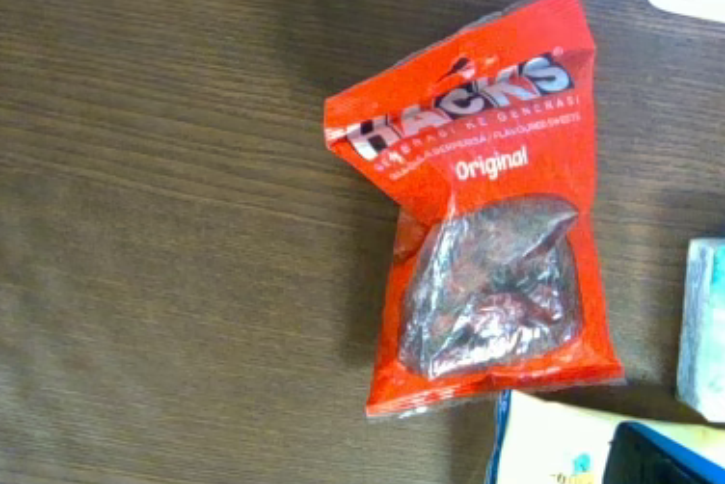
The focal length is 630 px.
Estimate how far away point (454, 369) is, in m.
0.251
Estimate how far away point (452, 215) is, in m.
0.225
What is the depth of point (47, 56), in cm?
28.3
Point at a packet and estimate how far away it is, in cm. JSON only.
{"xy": [465, 130], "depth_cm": 22.5}
